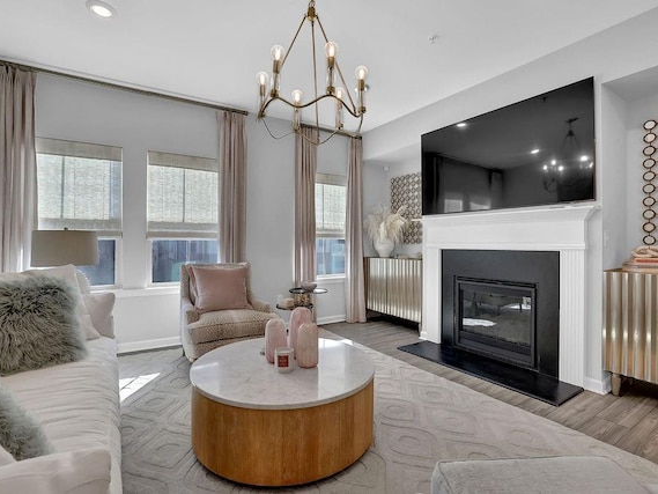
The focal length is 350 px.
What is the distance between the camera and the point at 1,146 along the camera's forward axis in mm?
2969

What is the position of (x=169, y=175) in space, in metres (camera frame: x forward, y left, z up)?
(3.83, 1.78, 0.80)

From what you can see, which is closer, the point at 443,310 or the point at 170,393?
the point at 170,393

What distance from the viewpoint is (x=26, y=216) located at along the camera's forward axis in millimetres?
3107

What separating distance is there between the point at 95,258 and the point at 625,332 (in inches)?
161

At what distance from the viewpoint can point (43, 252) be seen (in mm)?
2571

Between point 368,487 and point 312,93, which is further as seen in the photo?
point 312,93

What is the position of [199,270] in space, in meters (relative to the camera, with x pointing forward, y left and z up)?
(3.40, 1.28, -0.23)

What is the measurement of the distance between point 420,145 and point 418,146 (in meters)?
0.08

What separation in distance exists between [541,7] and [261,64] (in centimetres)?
221

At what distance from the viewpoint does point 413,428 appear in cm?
210

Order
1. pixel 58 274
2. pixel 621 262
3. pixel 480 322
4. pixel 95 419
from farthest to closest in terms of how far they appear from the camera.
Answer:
pixel 480 322
pixel 621 262
pixel 58 274
pixel 95 419

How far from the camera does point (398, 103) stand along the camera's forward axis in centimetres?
401

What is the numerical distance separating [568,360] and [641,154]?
1.80m

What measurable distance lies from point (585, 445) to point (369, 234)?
3.52 metres

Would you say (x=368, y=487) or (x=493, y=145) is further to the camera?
(x=493, y=145)

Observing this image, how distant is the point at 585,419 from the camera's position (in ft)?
7.41

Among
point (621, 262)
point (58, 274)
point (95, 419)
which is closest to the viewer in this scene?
point (95, 419)

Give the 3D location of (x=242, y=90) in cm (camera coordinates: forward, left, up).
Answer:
(367, 93, 166)

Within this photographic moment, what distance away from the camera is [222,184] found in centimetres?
400

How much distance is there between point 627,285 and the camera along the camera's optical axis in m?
2.53

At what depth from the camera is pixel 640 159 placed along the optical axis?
2.87m

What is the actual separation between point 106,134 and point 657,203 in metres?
5.00
